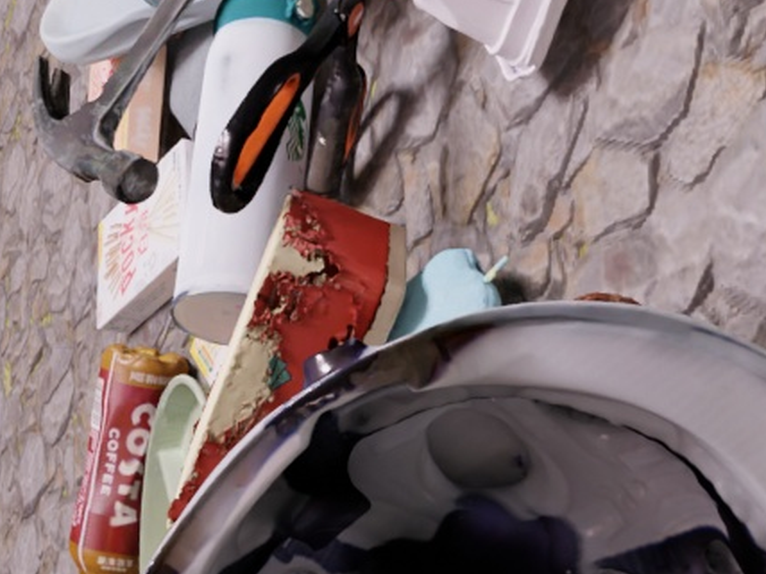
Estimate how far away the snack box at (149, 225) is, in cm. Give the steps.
Edge pixels: (187, 140), (99, 329)
Actual span ≈ 14.5 cm
Span in pixels = sqrt((187 - 99)^2 + (329 - 140)^2) = 208 px
Focal length ≈ 1640 px
Depth = focal length * actual span / span in pixels = 1640 * 14.5 / 208 = 114.3 cm
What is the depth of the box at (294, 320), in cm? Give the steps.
Edge pixels: (307, 192), (179, 518)
Actual span ≈ 16.6 cm
Span in pixels = sqrt((307 - 179)^2 + (518 - 192)^2) = 350 px
Depth = focal length * actual span / span in pixels = 1640 * 16.6 / 350 = 77.8 cm
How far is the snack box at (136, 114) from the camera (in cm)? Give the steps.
Edge pixels: (159, 45), (158, 159)
Actual span ≈ 8.3 cm
Span in pixels = sqrt((159 - 158)^2 + (159 - 45)^2) = 114 px
Depth = focal length * actual span / span in pixels = 1640 * 8.3 / 114 = 119.4 cm
